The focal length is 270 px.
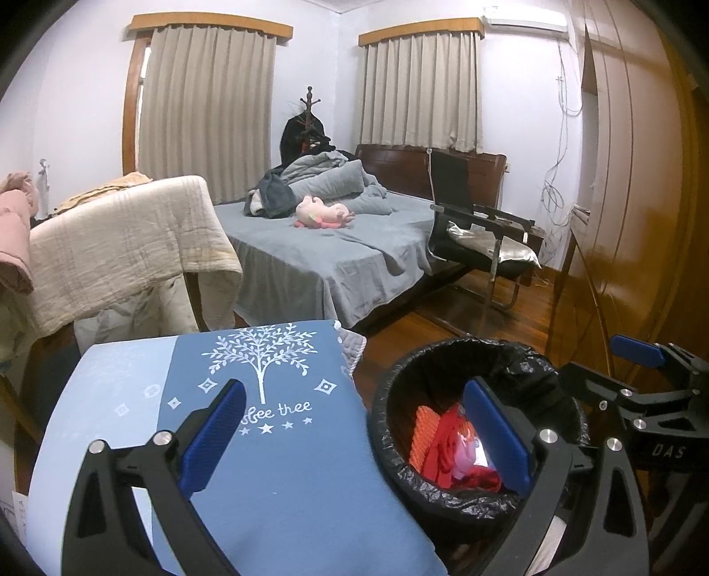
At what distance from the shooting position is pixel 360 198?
1.689 meters

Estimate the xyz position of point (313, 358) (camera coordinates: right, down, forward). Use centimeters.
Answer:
(-7.0, 9.4, 44.4)

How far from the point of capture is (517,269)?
1.107 metres

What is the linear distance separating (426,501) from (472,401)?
204mm

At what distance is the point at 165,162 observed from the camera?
1.769 metres

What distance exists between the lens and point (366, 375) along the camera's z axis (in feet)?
3.582

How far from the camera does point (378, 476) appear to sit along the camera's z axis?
0.269 metres

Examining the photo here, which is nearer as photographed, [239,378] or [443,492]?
[443,492]

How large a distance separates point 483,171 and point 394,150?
1.023m

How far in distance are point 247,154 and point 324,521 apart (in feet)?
9.855

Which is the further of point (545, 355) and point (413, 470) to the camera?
point (545, 355)

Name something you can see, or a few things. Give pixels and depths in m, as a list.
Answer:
- blue-clothed table [283,487]: 0.247 m

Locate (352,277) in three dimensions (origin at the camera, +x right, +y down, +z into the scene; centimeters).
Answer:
(-1.1, -9.2, 102.7)

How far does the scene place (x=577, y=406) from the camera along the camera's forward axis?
29.2 cm

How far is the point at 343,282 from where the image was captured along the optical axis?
39.46 inches

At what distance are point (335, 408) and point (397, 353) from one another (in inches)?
35.32

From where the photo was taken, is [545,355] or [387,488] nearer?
[387,488]

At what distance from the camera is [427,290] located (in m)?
1.639
